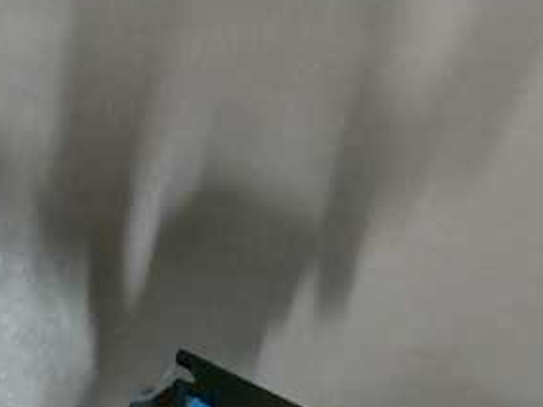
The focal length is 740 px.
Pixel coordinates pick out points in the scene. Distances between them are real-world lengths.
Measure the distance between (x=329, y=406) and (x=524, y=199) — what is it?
0.07 meters

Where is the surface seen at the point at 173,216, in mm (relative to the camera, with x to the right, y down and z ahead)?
(-22, 3, 163)

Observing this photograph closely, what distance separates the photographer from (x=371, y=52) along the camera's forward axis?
156 millimetres

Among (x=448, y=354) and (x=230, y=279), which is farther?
(x=448, y=354)

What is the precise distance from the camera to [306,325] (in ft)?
0.61

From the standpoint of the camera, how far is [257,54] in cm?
15.0

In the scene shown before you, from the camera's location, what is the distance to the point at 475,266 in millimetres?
190

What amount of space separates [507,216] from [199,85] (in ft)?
0.28

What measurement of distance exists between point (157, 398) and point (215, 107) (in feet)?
0.19

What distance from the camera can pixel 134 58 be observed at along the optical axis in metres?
0.14

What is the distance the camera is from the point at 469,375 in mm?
209

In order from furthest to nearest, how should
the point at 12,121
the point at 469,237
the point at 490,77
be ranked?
the point at 469,237 > the point at 490,77 > the point at 12,121

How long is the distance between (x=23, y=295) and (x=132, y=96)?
2.08 inches

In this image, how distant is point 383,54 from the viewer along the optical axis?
156 millimetres

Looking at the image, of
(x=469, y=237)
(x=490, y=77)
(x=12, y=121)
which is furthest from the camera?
(x=469, y=237)

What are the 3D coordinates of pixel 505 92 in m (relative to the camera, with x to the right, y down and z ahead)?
(0.053, -0.025, 0.168)

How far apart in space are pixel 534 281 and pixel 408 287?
3.6 cm

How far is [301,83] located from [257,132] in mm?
14

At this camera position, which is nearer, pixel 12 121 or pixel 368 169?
pixel 12 121

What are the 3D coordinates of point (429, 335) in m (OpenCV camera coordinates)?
(0.042, 0.035, 0.198)

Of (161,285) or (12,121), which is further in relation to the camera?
(161,285)

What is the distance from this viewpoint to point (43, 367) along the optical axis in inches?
6.90

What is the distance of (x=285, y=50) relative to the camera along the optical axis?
0.15m
